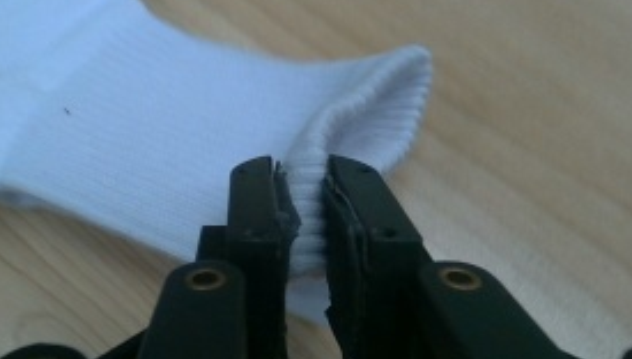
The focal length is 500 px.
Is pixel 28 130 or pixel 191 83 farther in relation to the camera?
pixel 191 83

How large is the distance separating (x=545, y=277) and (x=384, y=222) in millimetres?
75

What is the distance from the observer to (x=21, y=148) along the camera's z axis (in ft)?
0.425

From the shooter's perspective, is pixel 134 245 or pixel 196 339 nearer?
pixel 196 339

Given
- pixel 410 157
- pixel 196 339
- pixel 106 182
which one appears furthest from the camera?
pixel 410 157

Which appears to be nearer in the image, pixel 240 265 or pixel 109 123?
pixel 240 265

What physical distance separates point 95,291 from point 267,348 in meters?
0.082

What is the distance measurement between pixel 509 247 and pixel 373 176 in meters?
0.061

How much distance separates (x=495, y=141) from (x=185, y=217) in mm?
92

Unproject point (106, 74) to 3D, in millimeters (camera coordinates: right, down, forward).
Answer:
(-67, -34, 153)

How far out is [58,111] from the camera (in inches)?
5.57

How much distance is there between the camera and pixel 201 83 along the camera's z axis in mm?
157

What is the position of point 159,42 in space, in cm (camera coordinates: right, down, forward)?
(-5.3, -4.6, 16.2)

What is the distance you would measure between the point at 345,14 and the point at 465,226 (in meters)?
0.081

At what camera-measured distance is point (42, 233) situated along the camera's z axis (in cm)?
14.6

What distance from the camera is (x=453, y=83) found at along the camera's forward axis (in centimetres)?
16.1

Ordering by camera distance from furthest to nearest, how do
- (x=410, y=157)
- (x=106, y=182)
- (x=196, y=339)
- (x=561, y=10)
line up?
(x=561, y=10)
(x=410, y=157)
(x=106, y=182)
(x=196, y=339)

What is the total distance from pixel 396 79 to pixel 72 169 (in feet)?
0.302

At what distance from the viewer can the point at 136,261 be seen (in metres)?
0.143

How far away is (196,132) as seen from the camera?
14.3cm

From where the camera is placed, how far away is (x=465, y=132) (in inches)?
6.07

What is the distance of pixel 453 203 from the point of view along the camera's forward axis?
0.146m

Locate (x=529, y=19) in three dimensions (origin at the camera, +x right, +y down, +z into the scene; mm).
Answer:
(68, -52, 169)
